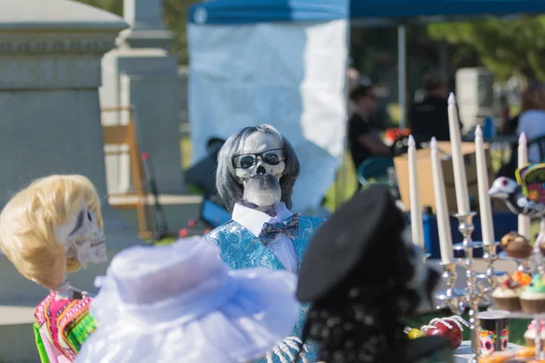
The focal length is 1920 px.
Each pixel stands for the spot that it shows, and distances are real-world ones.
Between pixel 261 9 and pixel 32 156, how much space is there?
314 inches

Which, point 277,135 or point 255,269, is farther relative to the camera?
point 277,135

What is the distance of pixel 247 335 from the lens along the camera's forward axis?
12.5 ft

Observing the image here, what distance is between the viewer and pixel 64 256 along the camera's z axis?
5.07 meters

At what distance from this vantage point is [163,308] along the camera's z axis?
3.82m

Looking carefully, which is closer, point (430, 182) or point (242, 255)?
point (242, 255)

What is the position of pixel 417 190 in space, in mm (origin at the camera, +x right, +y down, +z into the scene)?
(368, 22, 4891)

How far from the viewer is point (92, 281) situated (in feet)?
30.0

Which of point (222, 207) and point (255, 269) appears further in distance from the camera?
point (222, 207)

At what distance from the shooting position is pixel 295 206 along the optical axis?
1580 centimetres

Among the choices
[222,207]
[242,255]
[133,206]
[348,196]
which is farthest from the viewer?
[348,196]

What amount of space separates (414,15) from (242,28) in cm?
163

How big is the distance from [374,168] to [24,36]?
26.7ft

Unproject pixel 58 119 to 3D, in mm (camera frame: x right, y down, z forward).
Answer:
(-1048, -305, 9422)

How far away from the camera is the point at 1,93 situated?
9.27 m

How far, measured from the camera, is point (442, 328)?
227 inches

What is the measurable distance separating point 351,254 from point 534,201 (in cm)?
76

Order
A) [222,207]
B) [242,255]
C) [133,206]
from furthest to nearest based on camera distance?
[133,206]
[222,207]
[242,255]

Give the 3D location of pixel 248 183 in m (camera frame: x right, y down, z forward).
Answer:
(-0.09, 0.01, 6.93)

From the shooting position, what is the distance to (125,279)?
152 inches

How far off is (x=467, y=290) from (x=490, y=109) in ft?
152

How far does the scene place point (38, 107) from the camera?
934 centimetres

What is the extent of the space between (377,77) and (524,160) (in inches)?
2795
